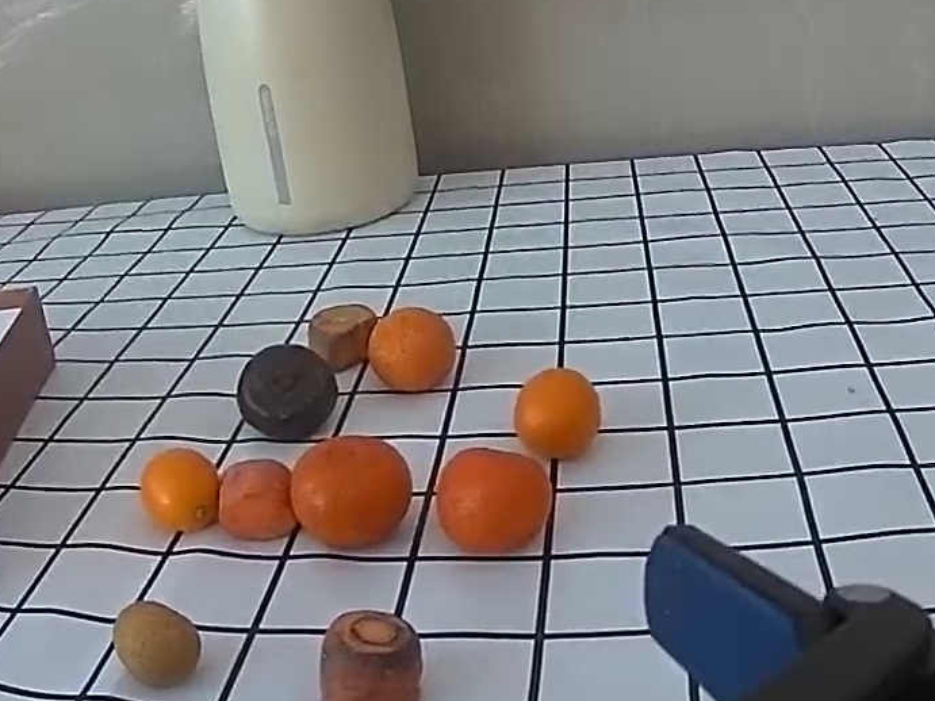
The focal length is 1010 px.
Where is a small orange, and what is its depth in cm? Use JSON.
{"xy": [494, 495], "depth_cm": 32.9}
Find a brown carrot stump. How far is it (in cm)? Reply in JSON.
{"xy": [374, 654], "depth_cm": 26.8}
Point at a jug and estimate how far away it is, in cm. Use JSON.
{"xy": [298, 37], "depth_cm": 62.2}
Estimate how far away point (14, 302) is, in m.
0.53
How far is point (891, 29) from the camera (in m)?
0.64
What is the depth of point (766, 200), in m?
0.59
